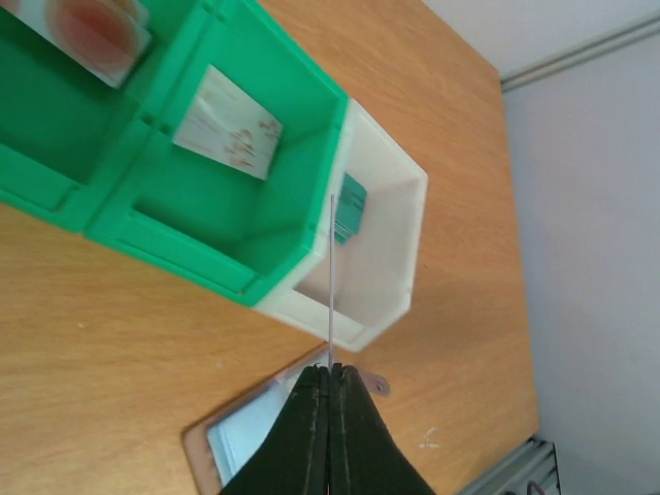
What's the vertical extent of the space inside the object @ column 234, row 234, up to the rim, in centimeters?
8 cm
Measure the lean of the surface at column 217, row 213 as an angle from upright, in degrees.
90 degrees
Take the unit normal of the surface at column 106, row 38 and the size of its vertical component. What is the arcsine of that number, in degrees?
89 degrees
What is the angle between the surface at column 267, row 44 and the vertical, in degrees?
5 degrees
